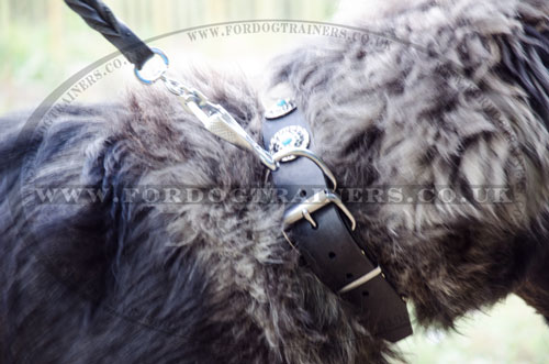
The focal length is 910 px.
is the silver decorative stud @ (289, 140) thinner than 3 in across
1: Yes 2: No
1
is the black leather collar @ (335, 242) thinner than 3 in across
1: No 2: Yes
2
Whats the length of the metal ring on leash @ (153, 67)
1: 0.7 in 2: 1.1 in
2
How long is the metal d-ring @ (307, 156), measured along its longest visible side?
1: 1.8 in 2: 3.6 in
1
